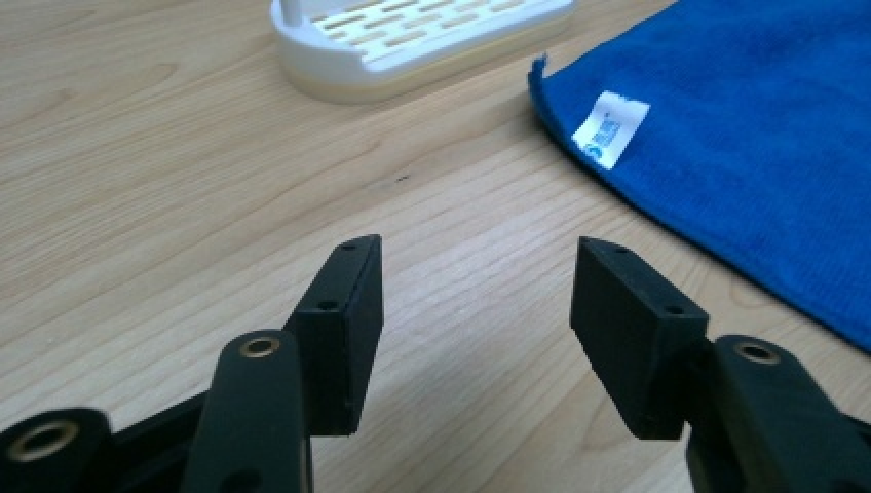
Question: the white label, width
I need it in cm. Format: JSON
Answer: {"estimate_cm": 1.9}

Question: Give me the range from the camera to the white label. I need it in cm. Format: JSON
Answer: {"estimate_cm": 18.1}

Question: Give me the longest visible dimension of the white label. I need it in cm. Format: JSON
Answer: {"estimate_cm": 2.8}

